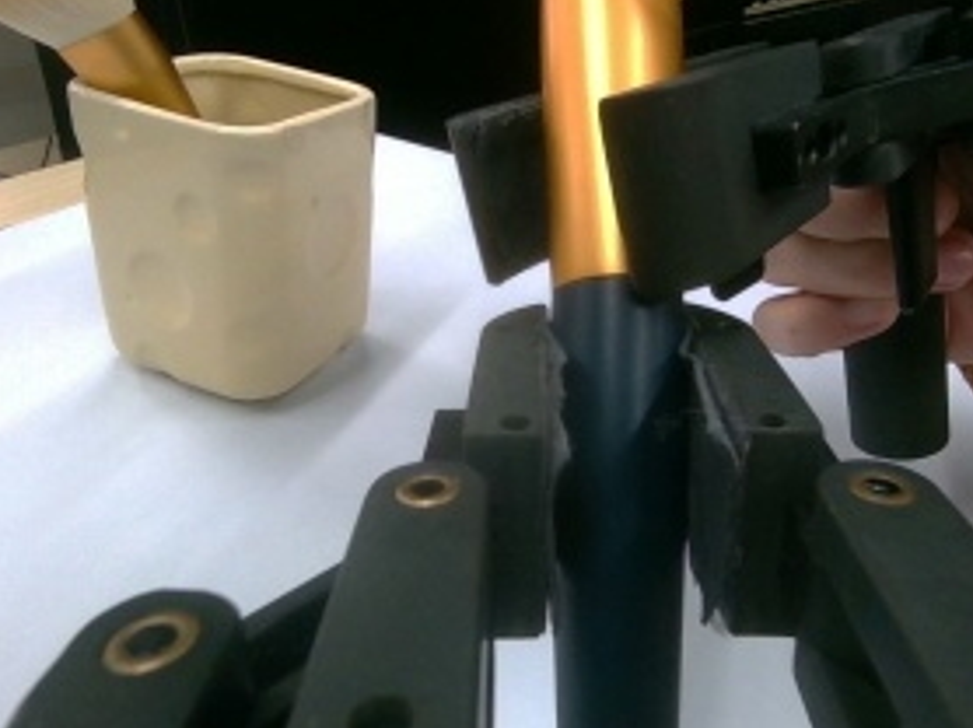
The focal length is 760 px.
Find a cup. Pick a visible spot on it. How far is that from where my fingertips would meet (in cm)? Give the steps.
Where the fingertips would meet: at (604, 373), depth ≈ 11.4 cm
Cup: at (232, 190), depth ≈ 24.0 cm
Ahead = object depth - fingertip depth = 24.0 - 11.4 = 12.6 cm
Right of the fingertips ≈ -10.7 cm
Down from the fingertips ≈ -4.9 cm
Total distance = √(ahead² + right² + down²) = √(12.6² + (-10.7)² + (-4.9)²) = 17.2 cm
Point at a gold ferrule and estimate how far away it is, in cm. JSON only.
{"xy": [120, 61], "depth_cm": 24.0}
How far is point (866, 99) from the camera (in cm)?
10.9
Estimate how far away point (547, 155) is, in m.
0.100
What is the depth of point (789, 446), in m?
0.066
